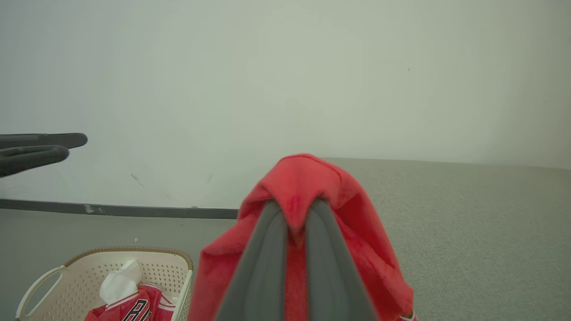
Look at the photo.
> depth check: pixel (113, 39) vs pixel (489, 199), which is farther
pixel (113, 39)
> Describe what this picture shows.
A gripper holds up a piece of red fabric in front of a pale wall, with a basket containing red and white cloth items at the lower left.
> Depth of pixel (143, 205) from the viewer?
78.7cm
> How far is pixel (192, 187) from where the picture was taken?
75.8cm
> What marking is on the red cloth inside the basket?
White-edged lettering
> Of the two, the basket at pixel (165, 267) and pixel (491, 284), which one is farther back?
the basket at pixel (165, 267)
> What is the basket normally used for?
Holding laundry or other household items
